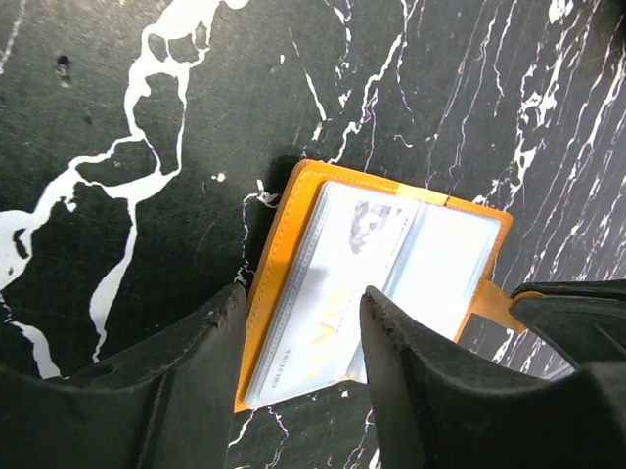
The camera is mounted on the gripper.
Along the tool's pointing axis, how far past the tip is the card holder at (339, 199)? Reply in plain English.
The remaining forward travel before the fingers are even with the card holder at (339, 199) is 0.023 m.

Does the extended centerline of the gripper come within 0.04 m of the card holder at (339, 199)? True or false?
True.

